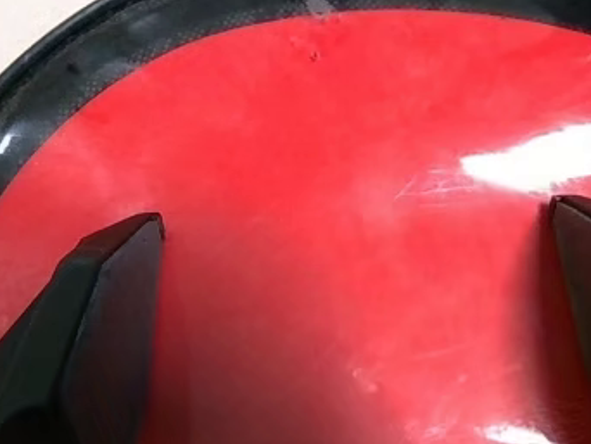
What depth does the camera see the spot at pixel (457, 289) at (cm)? 11.5 centimetres.
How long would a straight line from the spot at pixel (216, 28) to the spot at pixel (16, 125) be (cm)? 4.2 centimetres.
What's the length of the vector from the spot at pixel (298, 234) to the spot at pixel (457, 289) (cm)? 2.9 centimetres.
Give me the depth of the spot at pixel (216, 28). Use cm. 13.5 centimetres.
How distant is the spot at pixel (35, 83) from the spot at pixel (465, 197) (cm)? 8.3 centimetres.
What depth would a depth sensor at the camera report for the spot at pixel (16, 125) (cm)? 12.8 centimetres.
